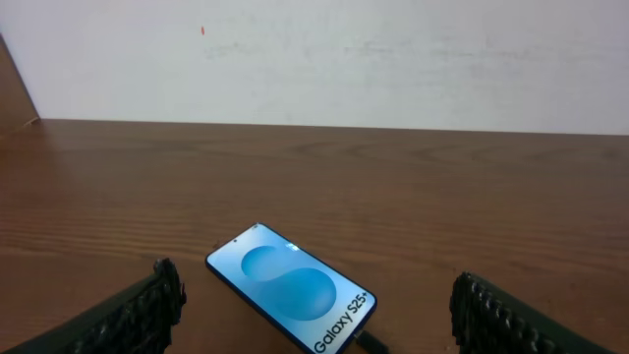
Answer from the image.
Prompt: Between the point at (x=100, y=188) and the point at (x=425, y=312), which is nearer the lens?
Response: point at (x=425, y=312)

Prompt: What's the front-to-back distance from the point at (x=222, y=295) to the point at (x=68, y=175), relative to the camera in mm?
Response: 163

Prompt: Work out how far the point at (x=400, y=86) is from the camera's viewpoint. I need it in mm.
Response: 575

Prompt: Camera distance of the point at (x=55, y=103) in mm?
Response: 602

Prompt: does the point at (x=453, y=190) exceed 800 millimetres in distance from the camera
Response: nope

